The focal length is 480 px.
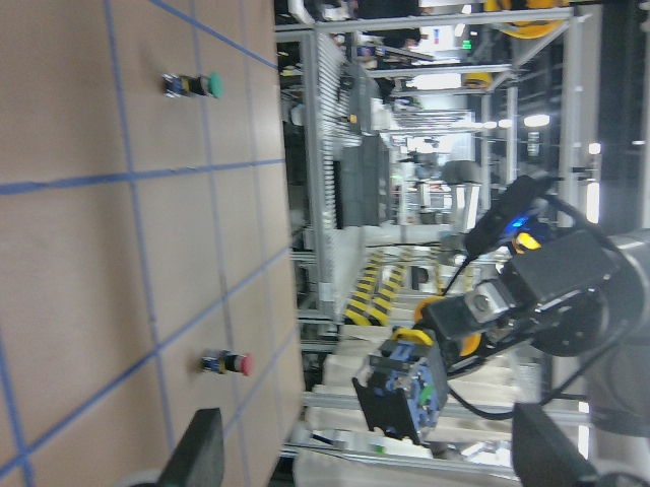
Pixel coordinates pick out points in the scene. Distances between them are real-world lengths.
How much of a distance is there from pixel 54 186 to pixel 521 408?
0.494 meters

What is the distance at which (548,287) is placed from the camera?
12.82 inches

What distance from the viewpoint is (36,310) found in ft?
1.503

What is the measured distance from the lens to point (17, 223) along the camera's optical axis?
1.433 ft

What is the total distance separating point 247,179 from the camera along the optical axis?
1.008 meters

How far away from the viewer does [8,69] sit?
42.8cm

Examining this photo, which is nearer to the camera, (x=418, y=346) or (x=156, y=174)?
(x=418, y=346)

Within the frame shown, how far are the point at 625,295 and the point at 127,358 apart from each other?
1.806ft

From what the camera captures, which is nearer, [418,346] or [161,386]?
[418,346]

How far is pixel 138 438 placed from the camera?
24.47 inches

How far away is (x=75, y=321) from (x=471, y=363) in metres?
0.410

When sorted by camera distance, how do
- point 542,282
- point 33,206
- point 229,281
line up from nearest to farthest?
1. point 542,282
2. point 33,206
3. point 229,281

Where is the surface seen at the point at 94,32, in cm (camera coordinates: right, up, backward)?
(-27.2, 24.0, -54.1)

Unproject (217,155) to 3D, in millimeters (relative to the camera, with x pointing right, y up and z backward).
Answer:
(-210, 158, -865)

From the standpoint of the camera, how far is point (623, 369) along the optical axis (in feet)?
1.445

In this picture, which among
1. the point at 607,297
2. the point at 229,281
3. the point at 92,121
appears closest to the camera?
the point at 607,297

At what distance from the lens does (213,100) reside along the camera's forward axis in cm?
84.4

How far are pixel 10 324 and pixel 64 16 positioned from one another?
12.51 inches

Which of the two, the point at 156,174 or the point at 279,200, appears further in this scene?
the point at 279,200

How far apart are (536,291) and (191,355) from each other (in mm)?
598

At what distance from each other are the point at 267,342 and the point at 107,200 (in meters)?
0.649

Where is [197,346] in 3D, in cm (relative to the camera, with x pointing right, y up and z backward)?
(-22.5, -17.3, -79.0)

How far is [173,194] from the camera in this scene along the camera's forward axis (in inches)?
28.17
